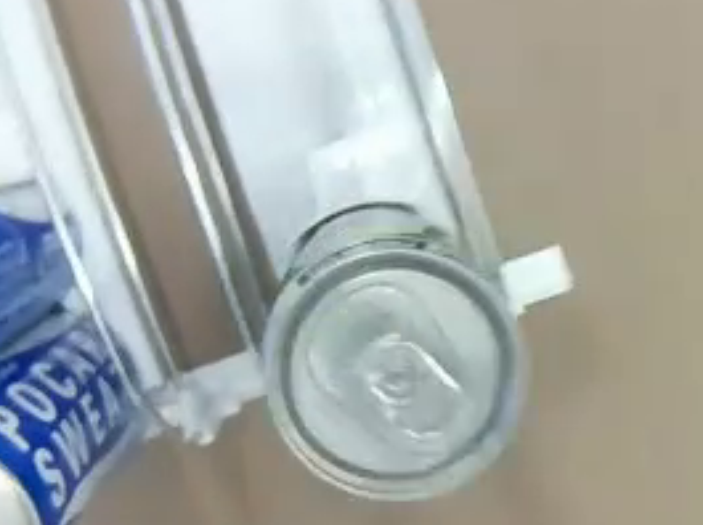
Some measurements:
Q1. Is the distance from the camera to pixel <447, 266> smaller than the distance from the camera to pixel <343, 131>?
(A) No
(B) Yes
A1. B

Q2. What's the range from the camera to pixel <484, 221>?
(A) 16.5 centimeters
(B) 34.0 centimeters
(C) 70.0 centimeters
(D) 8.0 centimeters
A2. B

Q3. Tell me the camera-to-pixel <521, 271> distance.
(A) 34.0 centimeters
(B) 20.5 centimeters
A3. A

